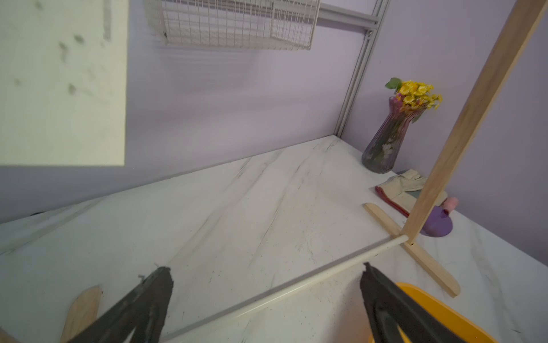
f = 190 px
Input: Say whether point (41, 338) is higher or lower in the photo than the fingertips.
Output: Lower
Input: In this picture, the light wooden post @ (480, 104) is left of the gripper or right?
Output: Right
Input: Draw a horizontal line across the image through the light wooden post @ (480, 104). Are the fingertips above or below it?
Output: Below
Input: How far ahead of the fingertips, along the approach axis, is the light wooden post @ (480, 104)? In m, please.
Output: About 0.22 m
